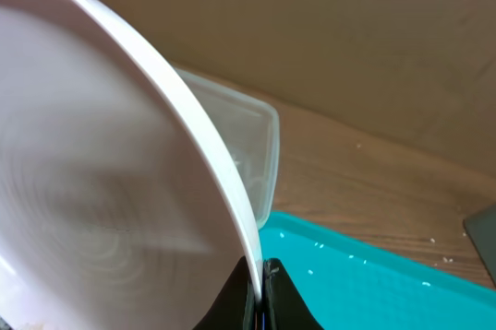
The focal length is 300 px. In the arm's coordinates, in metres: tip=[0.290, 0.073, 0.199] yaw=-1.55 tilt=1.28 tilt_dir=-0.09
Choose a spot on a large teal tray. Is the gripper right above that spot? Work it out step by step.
Large teal tray: pixel (367, 288)
Where the gripper would land: below the image
Offset right in the image ≈ 0.216 m
Offset up in the image ≈ 0.111 m
Image right, in the arm's axes = (cos(yaw), sin(yaw)) = (cos(-1.55), sin(-1.55)) = (0.021, -1.000)
Image up, in the arm's axes = (-sin(yaw), cos(yaw)) = (1.000, 0.021)
Move = offset right * image right + offset up * image up = 0.216 * (0.021, -1.000) + 0.111 * (1.000, 0.021) = (0.116, -0.214) m
New position = tip + move = (0.290, 0.073) + (0.116, -0.214) = (0.406, -0.141) m
Distance to move = sqrt(0.116^2 + (-0.214)^2) = 0.243 m
Lined up (within 0.02 m)? 0.243 >= 0.02, so no
